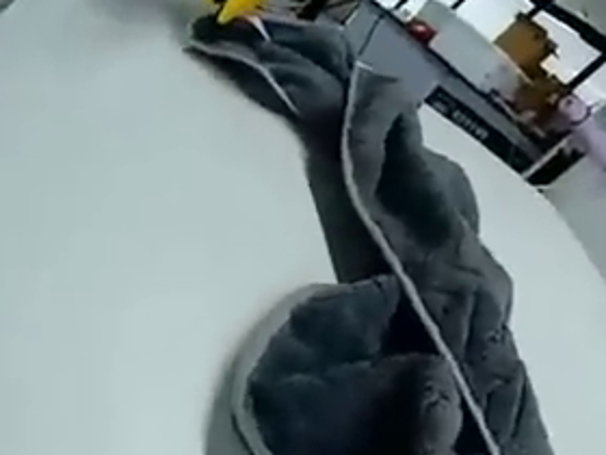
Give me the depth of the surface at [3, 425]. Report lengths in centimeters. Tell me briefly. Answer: Depth: 11 cm.
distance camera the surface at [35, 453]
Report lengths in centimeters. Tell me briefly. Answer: It's roughly 11 cm from the lens.
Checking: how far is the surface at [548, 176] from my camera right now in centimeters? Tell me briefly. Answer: About 255 cm.
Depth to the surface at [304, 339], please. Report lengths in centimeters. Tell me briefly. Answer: 19 cm.
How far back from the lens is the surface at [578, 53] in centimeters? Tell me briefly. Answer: Around 336 cm.
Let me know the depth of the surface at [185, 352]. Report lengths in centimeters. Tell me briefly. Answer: Its depth is about 17 cm.
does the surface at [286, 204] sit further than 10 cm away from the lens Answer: Yes
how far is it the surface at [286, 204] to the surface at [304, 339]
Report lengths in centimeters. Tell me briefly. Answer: Around 11 cm, point to point.
